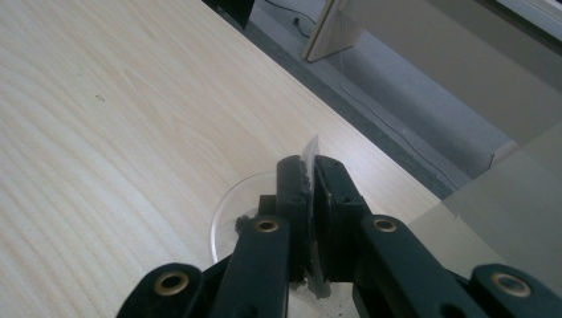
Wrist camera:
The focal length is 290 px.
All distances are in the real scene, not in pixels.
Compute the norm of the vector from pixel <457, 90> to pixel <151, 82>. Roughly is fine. about 131 centimetres
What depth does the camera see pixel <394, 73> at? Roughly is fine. about 184 centimetres
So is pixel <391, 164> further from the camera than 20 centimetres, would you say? yes
